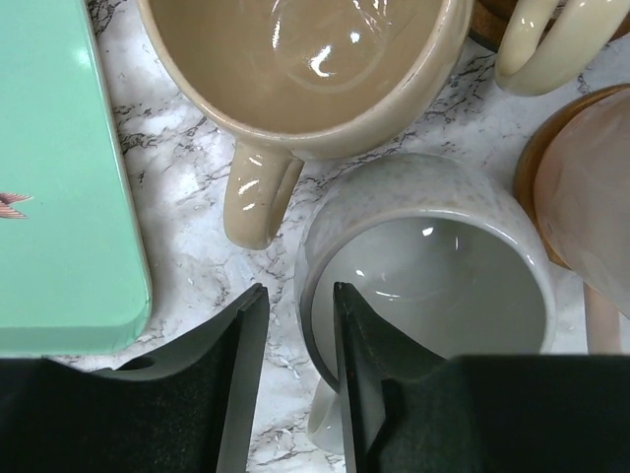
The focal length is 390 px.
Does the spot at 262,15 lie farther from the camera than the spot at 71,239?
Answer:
no
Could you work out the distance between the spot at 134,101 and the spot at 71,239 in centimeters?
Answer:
9.5 centimeters
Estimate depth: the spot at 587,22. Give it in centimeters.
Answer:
9.6 centimeters
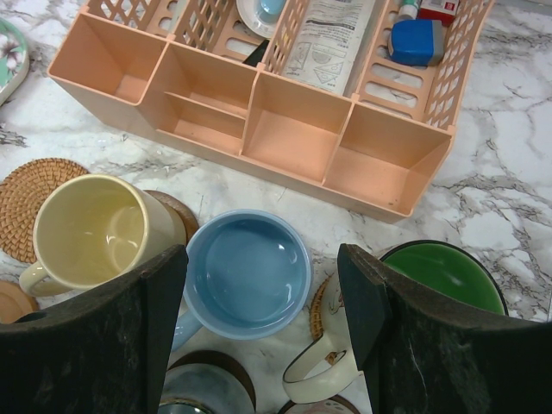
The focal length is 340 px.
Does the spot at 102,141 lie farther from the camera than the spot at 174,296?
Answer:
yes
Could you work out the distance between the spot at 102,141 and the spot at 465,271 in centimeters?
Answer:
35.3 centimeters
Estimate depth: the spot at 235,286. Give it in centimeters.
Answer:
31.2 centimeters
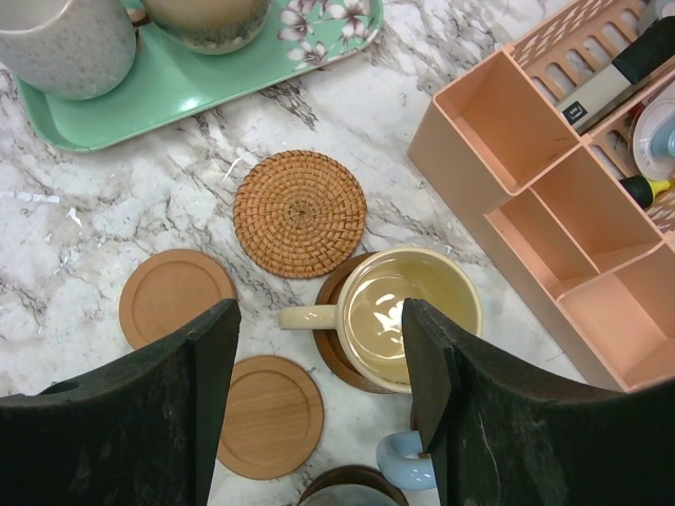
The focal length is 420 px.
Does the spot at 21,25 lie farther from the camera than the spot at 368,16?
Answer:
no
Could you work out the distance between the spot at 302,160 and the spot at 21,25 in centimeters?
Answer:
20.9 centimeters
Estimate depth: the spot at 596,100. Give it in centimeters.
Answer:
31.5 centimeters
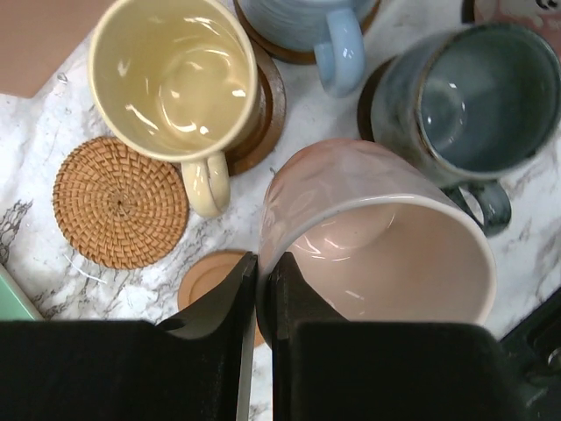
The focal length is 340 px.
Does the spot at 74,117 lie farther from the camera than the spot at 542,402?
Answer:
no
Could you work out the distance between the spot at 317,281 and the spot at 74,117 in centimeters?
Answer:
22.7 centimeters
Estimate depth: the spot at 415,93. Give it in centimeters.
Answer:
17.8 centimeters
